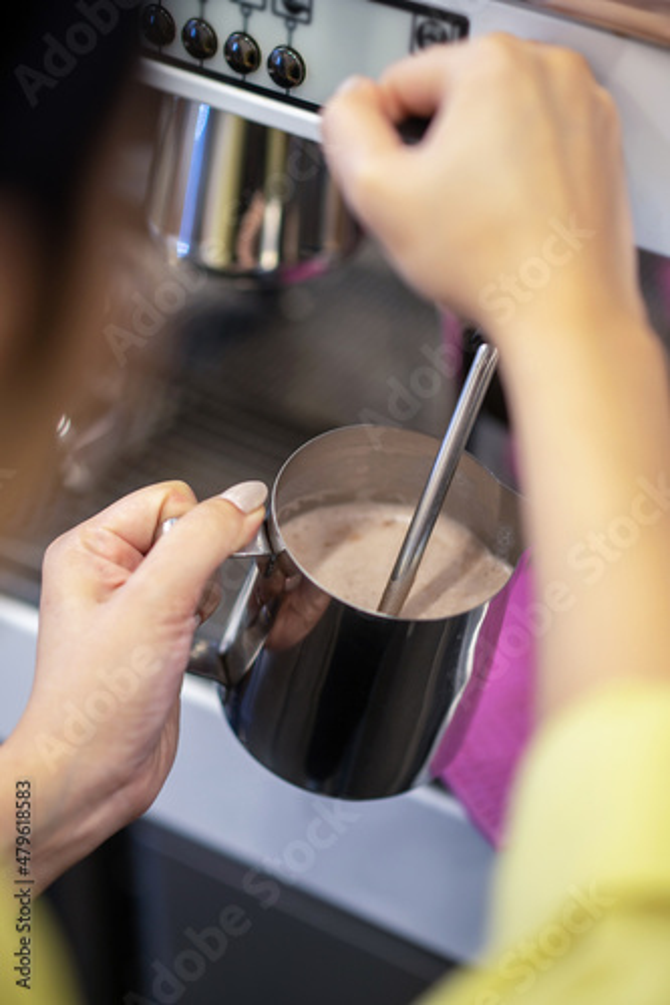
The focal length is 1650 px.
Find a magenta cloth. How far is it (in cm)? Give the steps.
Location: (499, 720)
Opposite edges: (477, 827), (526, 555)
Size in the image = √((526 − 477)² + (827 − 555)²) = 276 px
Real size ≈ 11.4 cm
Distance from the camera = focal length × real size / size in the image = 1650 × 11.4 / 276 = 68.2 cm
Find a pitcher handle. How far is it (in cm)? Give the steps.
Location: (236, 626)
Opposite edges: (222, 686), (264, 523)
Size in the image = √((264 − 222)² + (686 − 523)²) = 168 px
Real size ≈ 5.9 cm
Distance from the camera = focal length × real size / size in the image = 1650 × 5.9 / 168 = 57.9 cm
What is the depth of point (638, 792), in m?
0.441
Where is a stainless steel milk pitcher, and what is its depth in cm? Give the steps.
Location: (355, 656)
Opposite edges: (318, 788), (407, 431)
Size in the image = √((407 − 318)² + (788 − 431)²) = 368 px
Real size ≈ 12.6 cm
Distance from the camera = focal length × real size / size in the image = 1650 × 12.6 / 368 = 56.5 cm
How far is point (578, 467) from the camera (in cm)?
44.6
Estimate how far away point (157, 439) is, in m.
0.704
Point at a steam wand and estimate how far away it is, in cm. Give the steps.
Location: (439, 481)
Opposite edges: (387, 614), (491, 346)
Size in the image = √((491 − 387)² + (614 − 346)²) = 287 px
Real size ≈ 8.9 cm
Distance from the camera = focal length × real size / size in the image = 1650 × 8.9 / 287 = 51.2 cm
